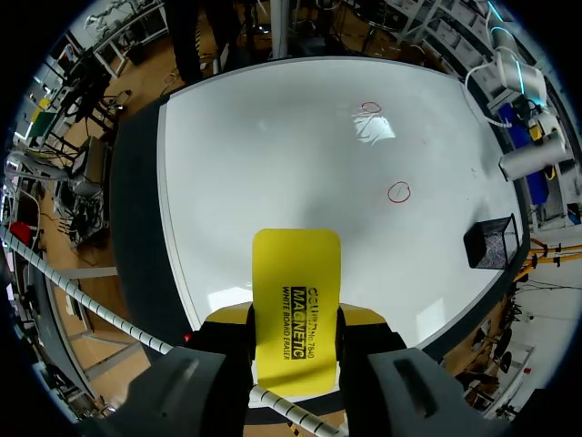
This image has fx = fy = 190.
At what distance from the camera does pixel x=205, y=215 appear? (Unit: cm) 23.6 centimetres
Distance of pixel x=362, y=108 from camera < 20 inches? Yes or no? yes
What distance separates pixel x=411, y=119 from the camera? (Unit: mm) 274 millimetres
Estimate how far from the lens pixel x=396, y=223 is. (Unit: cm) 24.7 centimetres
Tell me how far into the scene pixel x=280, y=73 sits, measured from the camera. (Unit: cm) 27.1 centimetres
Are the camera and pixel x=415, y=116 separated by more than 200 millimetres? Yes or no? yes
